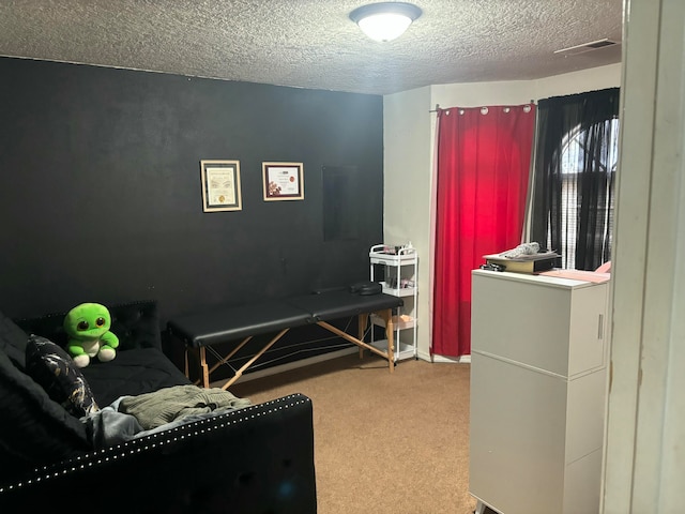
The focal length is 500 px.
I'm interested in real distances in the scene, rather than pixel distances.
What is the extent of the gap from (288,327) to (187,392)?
4.68ft

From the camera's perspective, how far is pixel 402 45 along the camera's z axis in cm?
285

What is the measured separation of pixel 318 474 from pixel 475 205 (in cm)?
242

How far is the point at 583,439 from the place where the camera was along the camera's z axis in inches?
77.0

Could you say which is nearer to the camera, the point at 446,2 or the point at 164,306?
the point at 446,2

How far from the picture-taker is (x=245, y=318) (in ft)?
11.6

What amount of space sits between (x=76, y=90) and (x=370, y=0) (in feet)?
6.76

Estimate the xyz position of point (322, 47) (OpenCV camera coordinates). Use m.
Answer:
(-0.11, -1.20, 2.86)

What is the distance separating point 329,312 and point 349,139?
1.57m

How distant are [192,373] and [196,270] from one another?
774 mm

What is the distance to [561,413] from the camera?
1.91m

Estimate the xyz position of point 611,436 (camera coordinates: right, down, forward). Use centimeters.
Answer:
(28, 19, 52)

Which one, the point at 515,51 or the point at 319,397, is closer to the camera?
the point at 515,51

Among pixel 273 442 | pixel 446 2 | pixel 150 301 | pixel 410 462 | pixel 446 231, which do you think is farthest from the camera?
pixel 446 231

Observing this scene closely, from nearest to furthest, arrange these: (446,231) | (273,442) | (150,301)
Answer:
(273,442), (150,301), (446,231)

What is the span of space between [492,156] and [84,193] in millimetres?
2986

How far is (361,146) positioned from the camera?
4410 mm

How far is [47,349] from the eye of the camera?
2105 millimetres

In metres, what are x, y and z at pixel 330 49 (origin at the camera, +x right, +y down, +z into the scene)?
(-0.07, -1.20, 2.91)

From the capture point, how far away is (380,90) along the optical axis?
4.22m

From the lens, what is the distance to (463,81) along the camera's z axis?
12.9 ft

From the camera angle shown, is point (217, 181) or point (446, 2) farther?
point (217, 181)

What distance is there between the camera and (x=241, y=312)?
12.1ft
